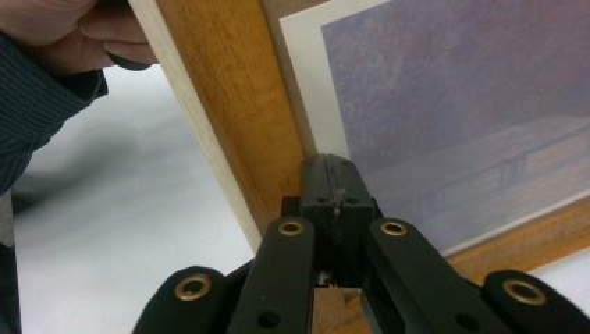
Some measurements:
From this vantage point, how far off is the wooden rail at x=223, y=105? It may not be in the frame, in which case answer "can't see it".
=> It's about 8.5 centimeters away.
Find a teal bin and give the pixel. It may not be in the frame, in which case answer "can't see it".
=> can't see it
